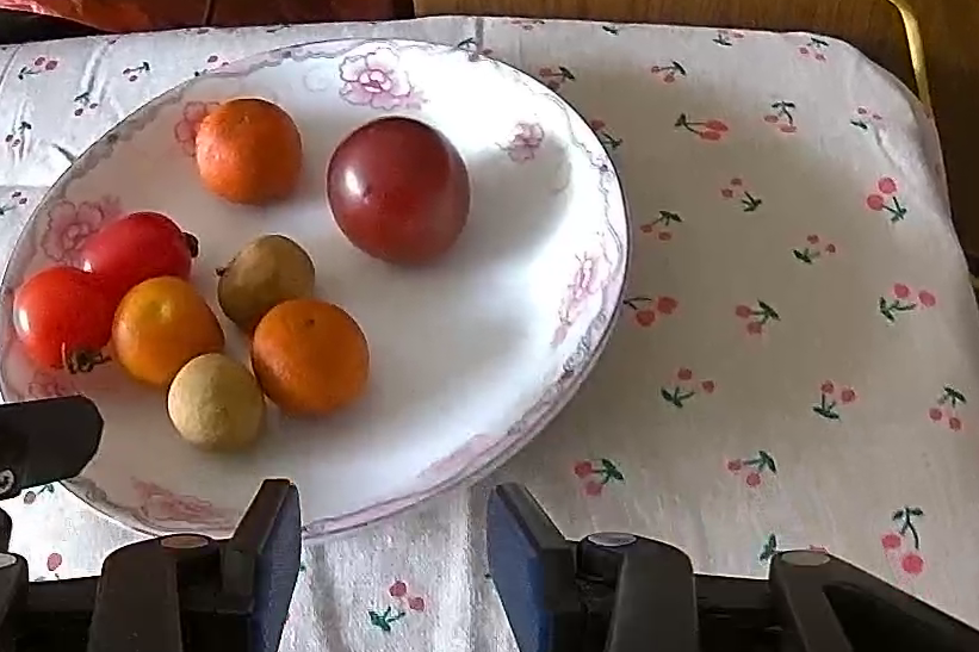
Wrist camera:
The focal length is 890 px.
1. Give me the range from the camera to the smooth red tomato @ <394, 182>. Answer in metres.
0.245 m.
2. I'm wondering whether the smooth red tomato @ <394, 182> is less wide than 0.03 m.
No.
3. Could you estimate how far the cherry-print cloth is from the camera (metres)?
0.224 m.
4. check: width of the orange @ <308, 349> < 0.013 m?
No.
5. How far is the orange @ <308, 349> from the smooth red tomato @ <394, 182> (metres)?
0.054 m.
